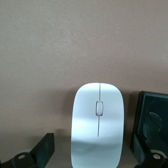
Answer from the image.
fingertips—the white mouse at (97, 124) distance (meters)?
0.024 meters
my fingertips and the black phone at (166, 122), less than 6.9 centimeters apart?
No
